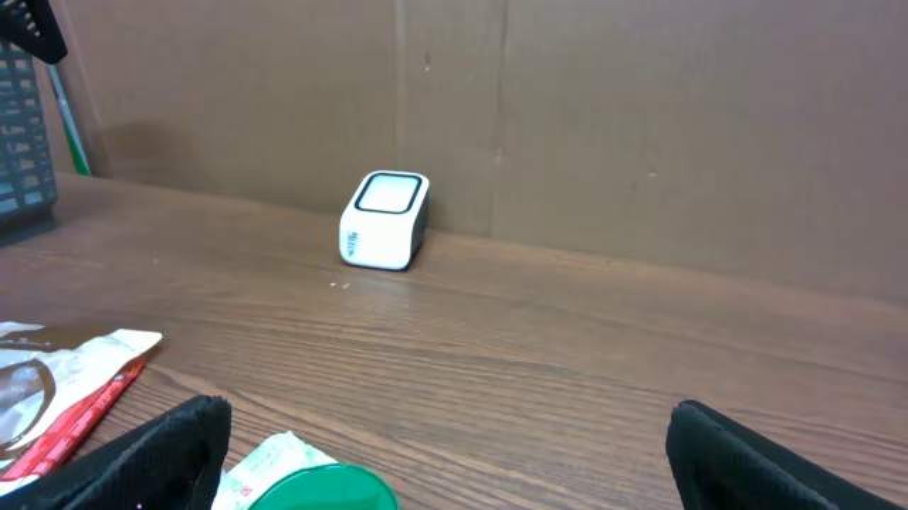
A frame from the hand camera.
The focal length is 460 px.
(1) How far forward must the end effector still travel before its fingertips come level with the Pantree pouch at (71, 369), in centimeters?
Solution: about 20.9 cm
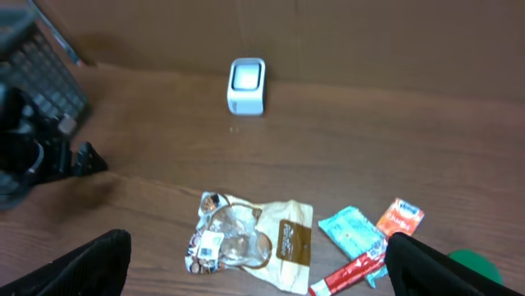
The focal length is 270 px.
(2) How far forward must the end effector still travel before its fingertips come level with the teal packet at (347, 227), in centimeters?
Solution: about 29.3 cm
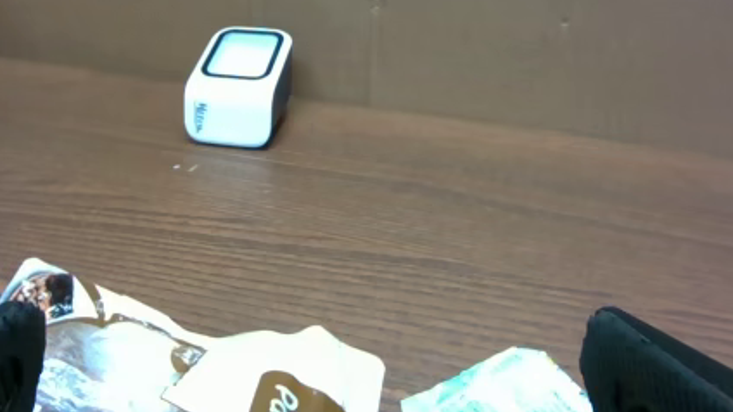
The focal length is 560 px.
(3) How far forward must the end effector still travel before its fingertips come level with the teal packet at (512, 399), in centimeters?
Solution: about 11.5 cm
